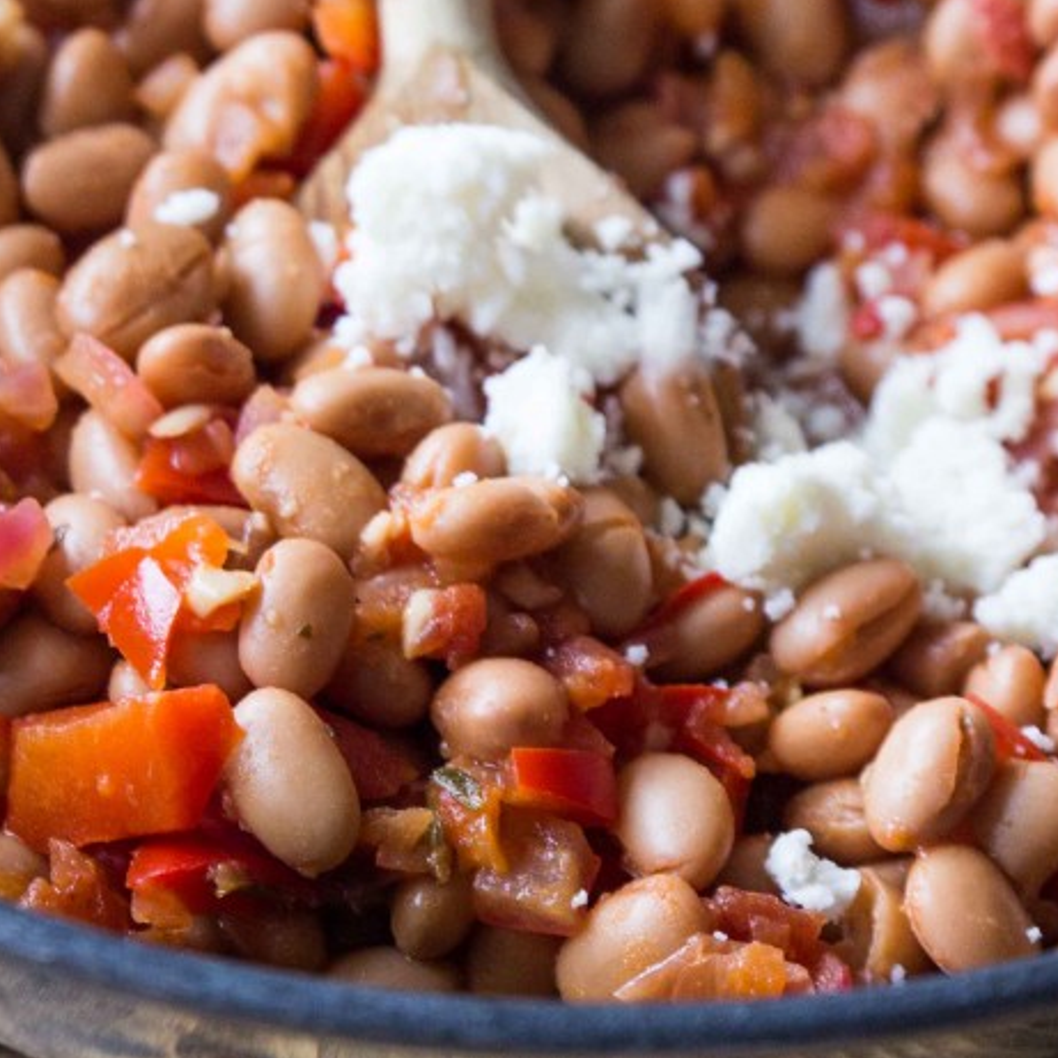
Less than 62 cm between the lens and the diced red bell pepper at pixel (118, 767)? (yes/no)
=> Yes
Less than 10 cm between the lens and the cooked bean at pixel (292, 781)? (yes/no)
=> No
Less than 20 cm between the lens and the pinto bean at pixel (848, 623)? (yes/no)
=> No
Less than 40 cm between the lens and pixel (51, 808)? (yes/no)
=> Yes
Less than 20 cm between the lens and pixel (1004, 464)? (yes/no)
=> No
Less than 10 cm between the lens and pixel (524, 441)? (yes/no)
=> No
